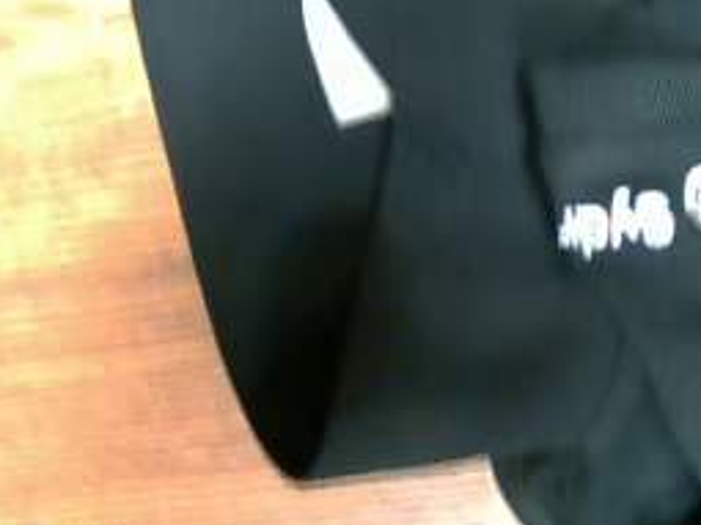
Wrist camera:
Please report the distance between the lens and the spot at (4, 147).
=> 8.8 in
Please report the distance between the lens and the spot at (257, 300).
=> 8.8 in
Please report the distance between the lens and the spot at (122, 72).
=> 8.4 in
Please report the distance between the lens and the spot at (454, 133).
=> 8.0 in
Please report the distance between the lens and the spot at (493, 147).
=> 8.0 in
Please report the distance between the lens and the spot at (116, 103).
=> 8.5 in
